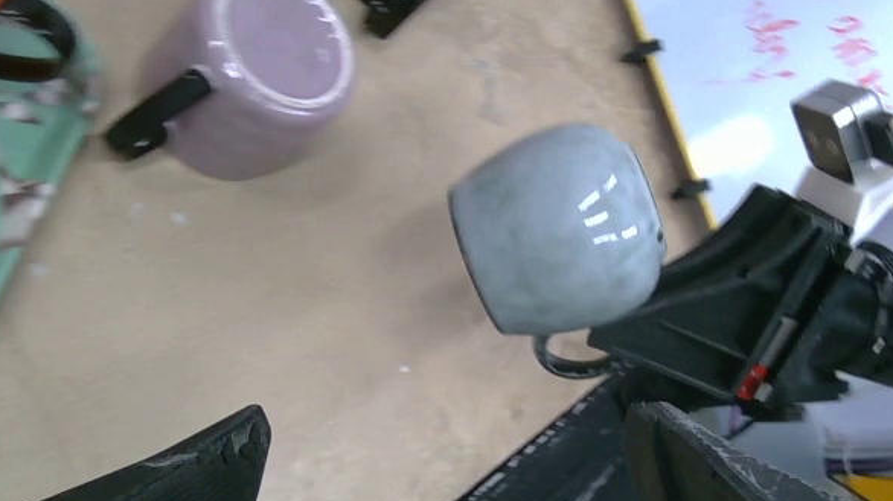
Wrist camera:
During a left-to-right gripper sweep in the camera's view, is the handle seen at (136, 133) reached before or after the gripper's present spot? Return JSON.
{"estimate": "before"}

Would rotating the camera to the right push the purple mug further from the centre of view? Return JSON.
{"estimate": "yes"}

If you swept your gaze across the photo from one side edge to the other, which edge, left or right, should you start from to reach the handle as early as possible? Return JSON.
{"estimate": "left"}

